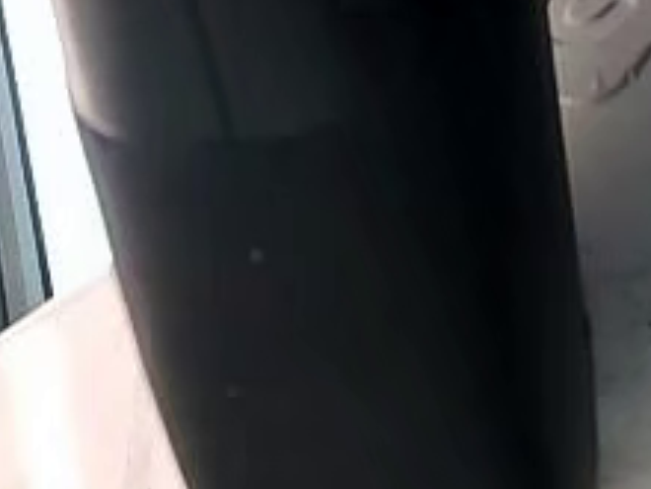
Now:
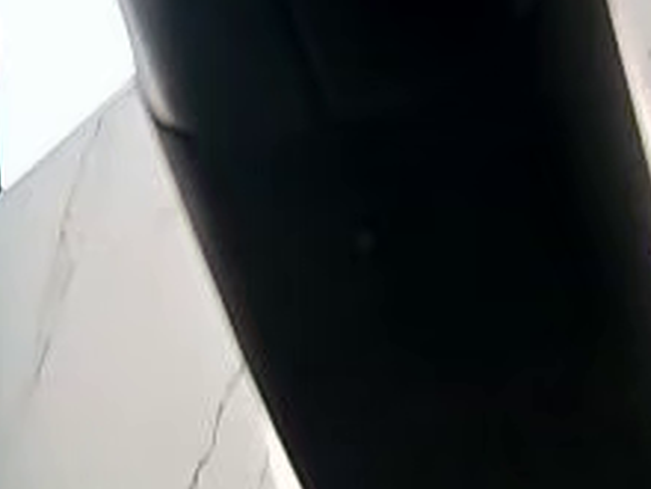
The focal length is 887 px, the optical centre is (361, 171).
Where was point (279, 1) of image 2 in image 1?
on the gripper
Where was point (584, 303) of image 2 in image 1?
on the gripper
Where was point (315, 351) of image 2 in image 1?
on the gripper
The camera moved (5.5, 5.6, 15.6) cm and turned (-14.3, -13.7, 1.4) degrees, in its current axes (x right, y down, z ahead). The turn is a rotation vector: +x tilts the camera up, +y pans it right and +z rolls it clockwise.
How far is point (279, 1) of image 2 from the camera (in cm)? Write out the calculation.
Same point in image 1: it moves with the camera, so can't triangulate
Depth: about 4.8 cm
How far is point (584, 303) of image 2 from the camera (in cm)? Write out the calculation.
Same point in image 1: it moves with the camera, so can't triangulate
Depth: about 5.3 cm
